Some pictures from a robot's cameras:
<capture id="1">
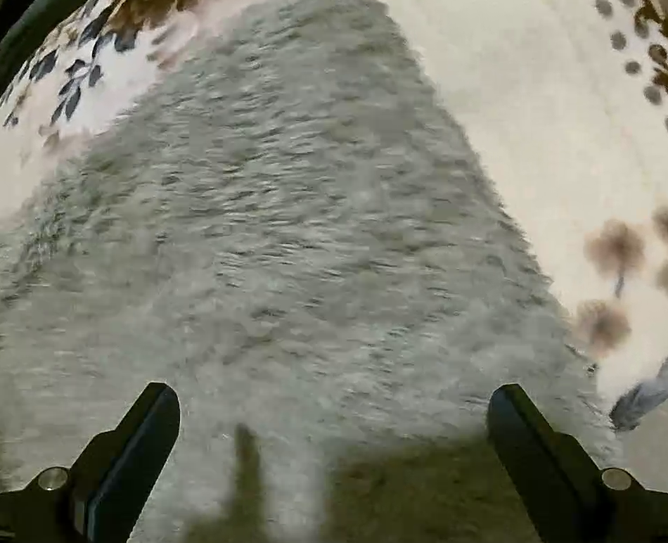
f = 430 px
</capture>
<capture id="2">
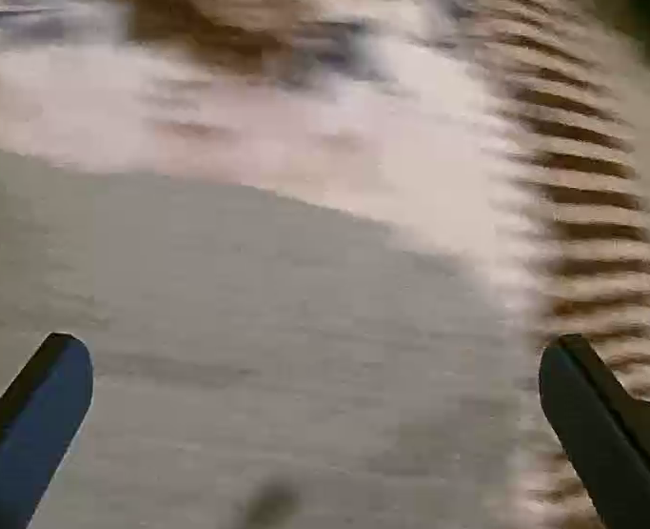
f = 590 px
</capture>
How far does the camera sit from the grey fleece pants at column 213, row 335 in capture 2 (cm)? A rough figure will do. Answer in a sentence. The distance from the camera to the grey fleece pants at column 213, row 335 in capture 2 is 30 cm.
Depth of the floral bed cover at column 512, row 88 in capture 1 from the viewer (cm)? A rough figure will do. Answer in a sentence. Seen from the camera, the floral bed cover at column 512, row 88 in capture 1 lies at a depth of 20 cm.
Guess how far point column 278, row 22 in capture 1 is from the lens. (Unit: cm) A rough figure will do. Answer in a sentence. Point column 278, row 22 in capture 1 lies at roughly 24 cm from the camera.
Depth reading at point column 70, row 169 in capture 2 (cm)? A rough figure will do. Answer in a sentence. The distance from the camera to point column 70, row 169 in capture 2 is 28 cm.
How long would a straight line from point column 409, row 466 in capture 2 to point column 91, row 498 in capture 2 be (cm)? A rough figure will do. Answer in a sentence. The Euclidean distance from point column 409, row 466 in capture 2 to point column 91, row 498 in capture 2 measures 18 cm.
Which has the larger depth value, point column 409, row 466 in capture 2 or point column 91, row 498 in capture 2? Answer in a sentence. Of the two, point column 409, row 466 in capture 2 and point column 91, row 498 in capture 2, the farther is point column 409, row 466 in capture 2.
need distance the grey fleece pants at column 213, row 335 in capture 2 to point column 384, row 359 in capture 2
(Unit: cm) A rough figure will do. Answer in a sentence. As the crow flies, the grey fleece pants at column 213, row 335 in capture 2 to point column 384, row 359 in capture 2 is 10 cm.
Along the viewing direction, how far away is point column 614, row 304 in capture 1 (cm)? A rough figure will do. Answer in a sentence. The photo places point column 614, row 304 in capture 1 at a depth of 18 cm.
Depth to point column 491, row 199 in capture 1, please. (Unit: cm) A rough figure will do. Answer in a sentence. From the look of it, point column 491, row 199 in capture 1 is 19 cm from the camera.
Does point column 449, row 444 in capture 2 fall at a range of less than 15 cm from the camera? No
